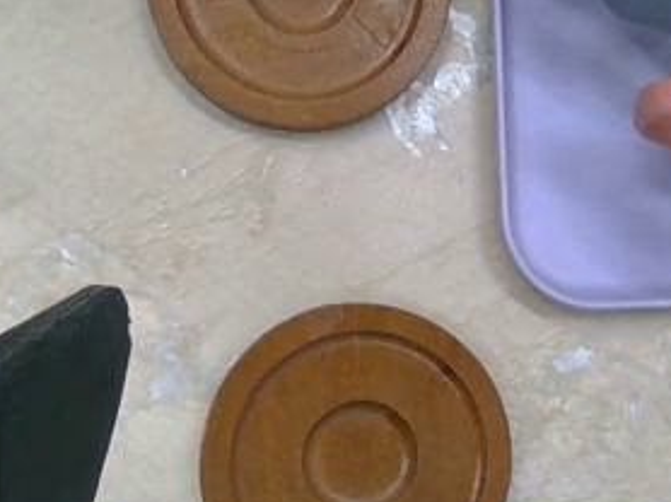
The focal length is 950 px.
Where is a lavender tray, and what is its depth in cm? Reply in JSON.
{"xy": [604, 223], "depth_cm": 36.1}
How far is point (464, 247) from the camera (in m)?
0.35
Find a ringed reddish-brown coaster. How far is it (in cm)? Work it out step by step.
Position in the image: (358, 435)
Endpoints: (201, 463), (510, 463)
Apparent span = 510 − 201 = 309 px
Actual span ≈ 10.8 cm
Distance = focal length × actual span / apparent span = 950 × 10.8 / 309 = 33.2 cm
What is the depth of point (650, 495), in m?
0.36
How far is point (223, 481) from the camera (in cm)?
32.1
